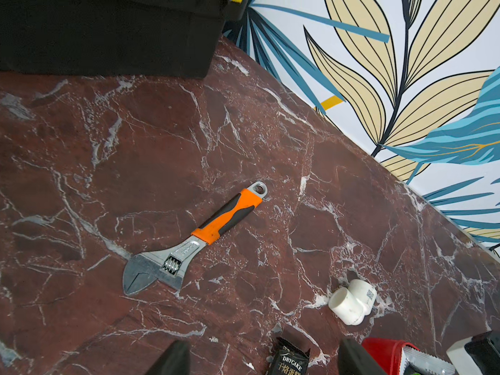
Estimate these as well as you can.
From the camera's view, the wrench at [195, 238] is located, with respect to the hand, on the left.
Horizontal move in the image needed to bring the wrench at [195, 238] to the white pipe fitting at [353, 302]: right.
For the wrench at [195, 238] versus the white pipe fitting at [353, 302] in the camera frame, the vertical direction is up.
